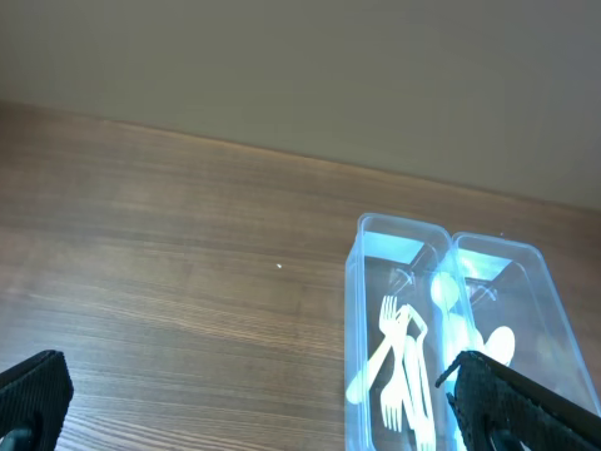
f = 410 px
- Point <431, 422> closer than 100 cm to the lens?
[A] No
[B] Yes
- B
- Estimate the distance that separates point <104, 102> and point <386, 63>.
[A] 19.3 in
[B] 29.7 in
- A
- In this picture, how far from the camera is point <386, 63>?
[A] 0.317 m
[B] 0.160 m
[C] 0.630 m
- C
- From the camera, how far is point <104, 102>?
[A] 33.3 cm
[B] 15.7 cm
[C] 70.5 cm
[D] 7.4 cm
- C
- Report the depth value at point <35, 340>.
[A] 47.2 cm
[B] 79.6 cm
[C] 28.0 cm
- A
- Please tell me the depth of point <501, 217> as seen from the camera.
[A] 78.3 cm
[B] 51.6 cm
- A
